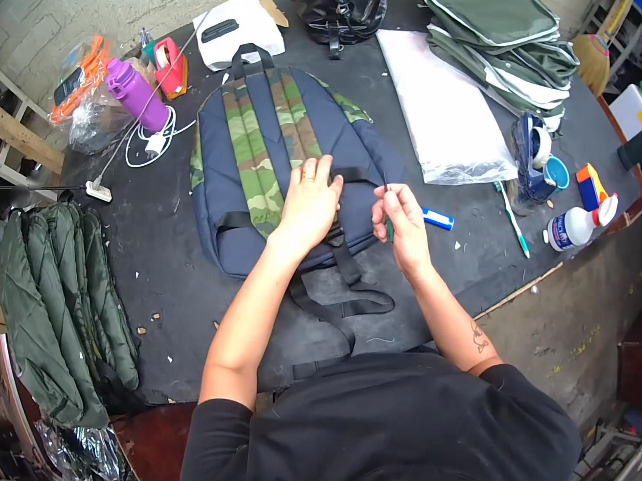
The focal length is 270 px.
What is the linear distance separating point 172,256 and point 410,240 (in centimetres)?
43.7

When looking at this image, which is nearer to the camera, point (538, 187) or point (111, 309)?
point (538, 187)

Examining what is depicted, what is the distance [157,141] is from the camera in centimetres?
52.6

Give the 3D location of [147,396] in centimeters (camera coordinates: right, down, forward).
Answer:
(-36.8, 33.3, 40.1)

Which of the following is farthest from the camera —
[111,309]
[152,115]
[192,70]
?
[192,70]

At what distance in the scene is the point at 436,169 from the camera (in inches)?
18.31

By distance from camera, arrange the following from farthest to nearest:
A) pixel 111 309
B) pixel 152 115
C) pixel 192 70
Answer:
pixel 192 70
pixel 152 115
pixel 111 309

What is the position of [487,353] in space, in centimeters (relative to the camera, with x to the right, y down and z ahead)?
(24.3, 16.8, 30.7)

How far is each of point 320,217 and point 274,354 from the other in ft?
0.833

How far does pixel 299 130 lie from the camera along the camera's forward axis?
43.2 centimetres

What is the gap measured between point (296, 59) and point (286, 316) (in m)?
0.618

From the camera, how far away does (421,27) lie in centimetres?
60.4

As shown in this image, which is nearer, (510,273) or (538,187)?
(538,187)

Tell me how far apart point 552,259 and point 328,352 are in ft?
1.715

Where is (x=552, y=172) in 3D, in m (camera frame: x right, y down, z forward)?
(0.532, -0.154, 0.421)

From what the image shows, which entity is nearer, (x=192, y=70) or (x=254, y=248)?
(x=254, y=248)

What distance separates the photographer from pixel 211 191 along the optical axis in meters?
0.429

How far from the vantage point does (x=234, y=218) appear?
0.406 meters

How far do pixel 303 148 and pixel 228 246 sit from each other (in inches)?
8.03

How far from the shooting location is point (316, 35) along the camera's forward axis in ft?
1.854

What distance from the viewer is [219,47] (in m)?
0.531

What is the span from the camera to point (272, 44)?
54.3 centimetres

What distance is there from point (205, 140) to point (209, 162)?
5.4 cm
